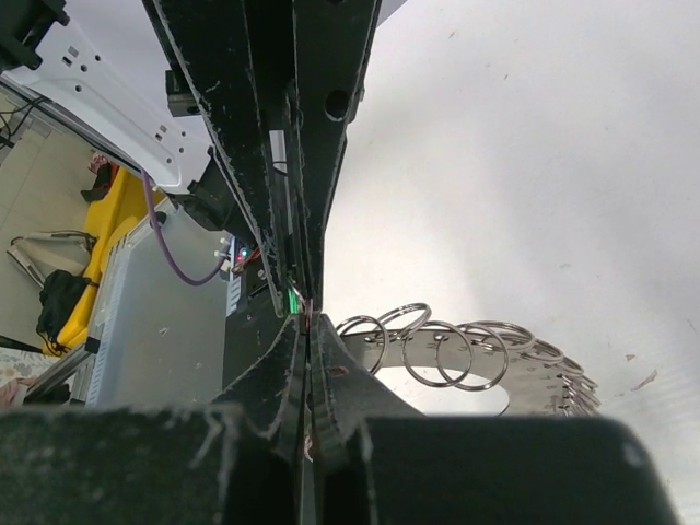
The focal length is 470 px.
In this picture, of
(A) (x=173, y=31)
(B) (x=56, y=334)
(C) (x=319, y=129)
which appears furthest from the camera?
(B) (x=56, y=334)

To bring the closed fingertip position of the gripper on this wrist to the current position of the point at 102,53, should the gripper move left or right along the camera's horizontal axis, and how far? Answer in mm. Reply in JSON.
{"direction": "left", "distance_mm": 226}

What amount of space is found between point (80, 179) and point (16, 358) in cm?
133.4

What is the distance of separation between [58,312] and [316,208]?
2.622m

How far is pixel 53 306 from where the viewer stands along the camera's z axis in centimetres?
231.8

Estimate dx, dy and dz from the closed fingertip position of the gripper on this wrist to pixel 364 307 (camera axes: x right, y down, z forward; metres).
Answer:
(0.026, 0.024, 0.307)

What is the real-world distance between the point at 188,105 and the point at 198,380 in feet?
1.532

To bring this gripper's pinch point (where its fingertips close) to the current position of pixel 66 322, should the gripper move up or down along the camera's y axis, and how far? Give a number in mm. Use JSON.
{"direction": "down", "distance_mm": 282}

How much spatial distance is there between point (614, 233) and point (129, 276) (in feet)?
2.773

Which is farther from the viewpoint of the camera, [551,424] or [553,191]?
[553,191]

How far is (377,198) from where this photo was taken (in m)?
0.521

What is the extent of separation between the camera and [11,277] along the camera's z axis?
7.953 ft

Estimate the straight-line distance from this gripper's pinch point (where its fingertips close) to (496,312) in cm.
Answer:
25.0

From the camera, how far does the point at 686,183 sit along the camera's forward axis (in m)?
0.324

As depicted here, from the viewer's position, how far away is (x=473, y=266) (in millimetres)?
399

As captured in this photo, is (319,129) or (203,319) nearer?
(319,129)

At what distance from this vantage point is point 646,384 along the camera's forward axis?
11.14 inches

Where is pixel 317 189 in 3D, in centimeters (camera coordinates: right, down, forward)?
(-1.1, -2.3, 15.2)

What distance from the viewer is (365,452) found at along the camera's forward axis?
0.032 metres

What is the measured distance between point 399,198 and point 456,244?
0.330 ft

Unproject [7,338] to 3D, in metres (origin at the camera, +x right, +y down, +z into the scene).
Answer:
(-1.774, 0.394, 2.291)

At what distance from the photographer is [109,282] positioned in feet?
3.178

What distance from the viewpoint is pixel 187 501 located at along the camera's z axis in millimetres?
29

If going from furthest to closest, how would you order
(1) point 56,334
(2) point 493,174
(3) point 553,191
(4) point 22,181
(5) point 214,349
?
1. (4) point 22,181
2. (1) point 56,334
3. (5) point 214,349
4. (2) point 493,174
5. (3) point 553,191

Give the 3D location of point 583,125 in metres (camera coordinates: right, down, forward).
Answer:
(0.188, -0.111, 0.396)

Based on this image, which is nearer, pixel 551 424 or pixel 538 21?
pixel 551 424

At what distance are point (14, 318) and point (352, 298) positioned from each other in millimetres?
2599
